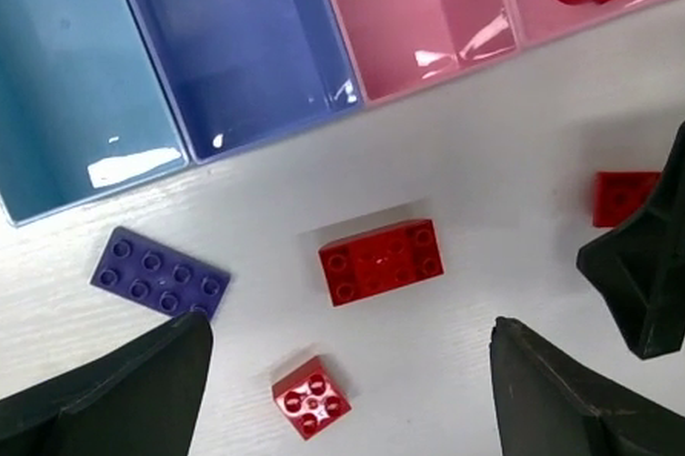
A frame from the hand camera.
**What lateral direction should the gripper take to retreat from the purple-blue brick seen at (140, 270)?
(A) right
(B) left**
(A) right

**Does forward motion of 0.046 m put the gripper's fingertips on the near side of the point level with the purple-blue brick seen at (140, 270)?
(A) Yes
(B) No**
(A) Yes

